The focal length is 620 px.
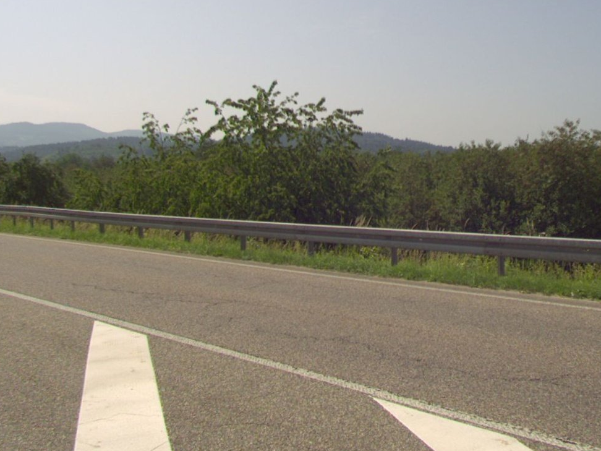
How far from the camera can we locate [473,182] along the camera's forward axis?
2906 centimetres

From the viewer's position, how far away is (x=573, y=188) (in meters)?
25.4

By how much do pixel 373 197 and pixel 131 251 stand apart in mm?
10172

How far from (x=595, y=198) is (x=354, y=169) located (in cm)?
1085

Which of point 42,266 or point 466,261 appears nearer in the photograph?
point 466,261

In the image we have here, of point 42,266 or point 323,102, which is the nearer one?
point 42,266

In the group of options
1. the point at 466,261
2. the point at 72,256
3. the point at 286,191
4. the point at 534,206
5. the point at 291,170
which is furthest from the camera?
the point at 534,206

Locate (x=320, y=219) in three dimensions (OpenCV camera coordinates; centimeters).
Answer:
(75, -20, 2191)

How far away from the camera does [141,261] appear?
12.6 m

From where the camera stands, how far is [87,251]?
47.9ft

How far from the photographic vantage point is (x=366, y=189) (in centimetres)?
2276

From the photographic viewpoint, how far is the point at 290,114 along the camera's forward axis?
69.6 feet

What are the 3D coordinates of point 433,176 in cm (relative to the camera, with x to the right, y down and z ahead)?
(817, -294, 3704)

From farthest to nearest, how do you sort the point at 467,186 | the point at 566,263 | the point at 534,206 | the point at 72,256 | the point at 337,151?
1. the point at 467,186
2. the point at 534,206
3. the point at 337,151
4. the point at 72,256
5. the point at 566,263

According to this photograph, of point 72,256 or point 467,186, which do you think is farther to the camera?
point 467,186

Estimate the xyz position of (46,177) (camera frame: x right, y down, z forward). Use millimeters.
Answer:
(-16935, -3200, 43299)

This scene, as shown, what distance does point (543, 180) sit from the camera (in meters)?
27.3

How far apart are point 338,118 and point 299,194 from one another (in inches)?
117

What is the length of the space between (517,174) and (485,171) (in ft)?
5.01

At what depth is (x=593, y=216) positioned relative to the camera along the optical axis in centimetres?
2451

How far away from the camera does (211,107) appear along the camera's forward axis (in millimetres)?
25119

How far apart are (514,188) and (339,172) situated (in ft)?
36.7

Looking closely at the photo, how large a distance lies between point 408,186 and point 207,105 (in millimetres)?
12044
